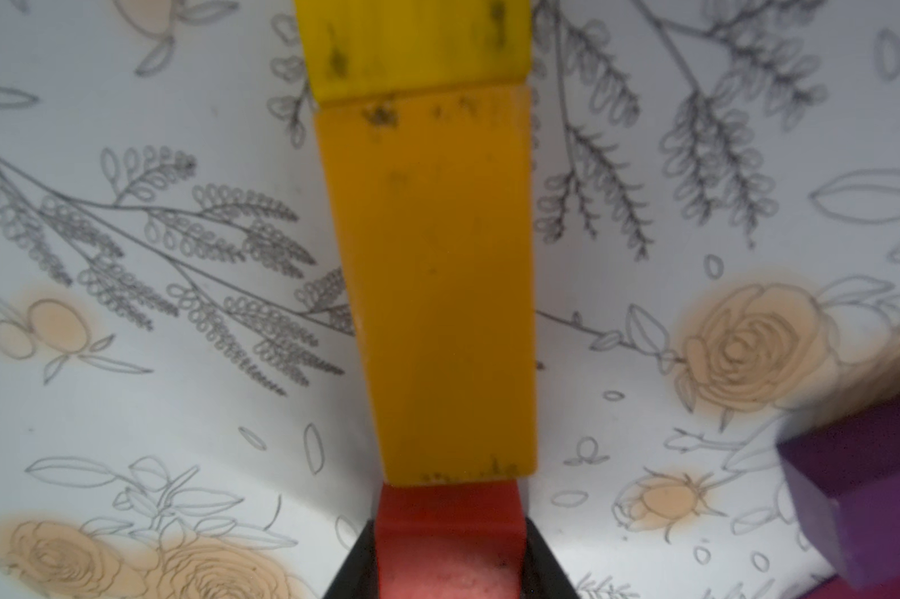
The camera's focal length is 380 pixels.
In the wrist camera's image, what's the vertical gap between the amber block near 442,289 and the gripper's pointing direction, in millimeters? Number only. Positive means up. +66
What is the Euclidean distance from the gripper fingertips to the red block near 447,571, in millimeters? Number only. 16
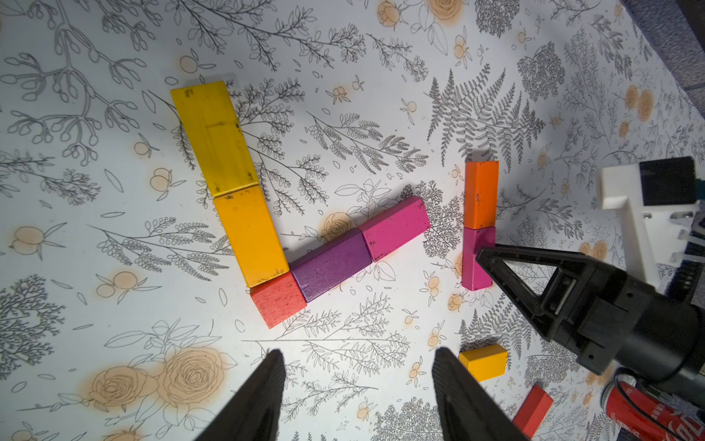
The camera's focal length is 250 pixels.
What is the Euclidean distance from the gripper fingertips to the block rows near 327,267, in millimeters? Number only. 97
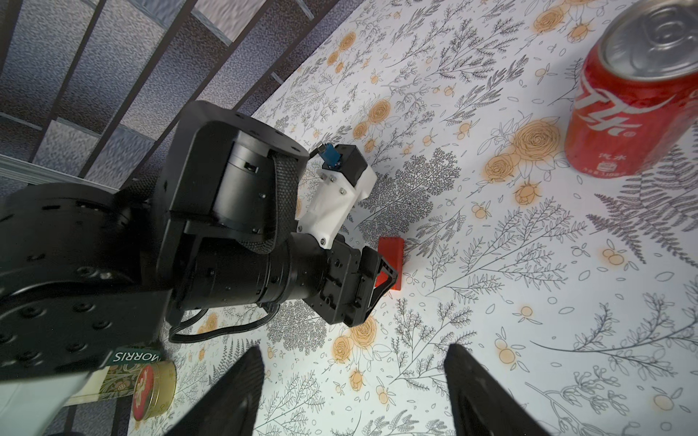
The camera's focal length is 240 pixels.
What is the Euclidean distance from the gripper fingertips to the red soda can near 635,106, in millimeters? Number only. 215
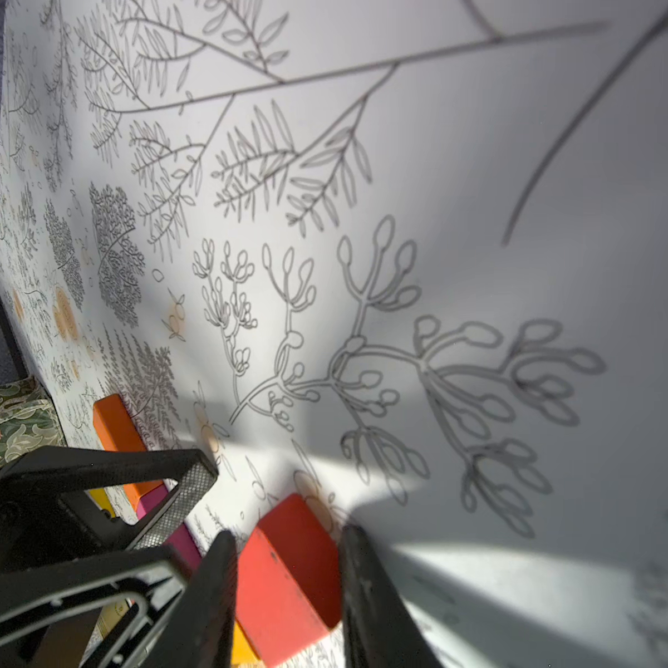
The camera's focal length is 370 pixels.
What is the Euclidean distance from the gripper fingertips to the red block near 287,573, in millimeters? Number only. 7
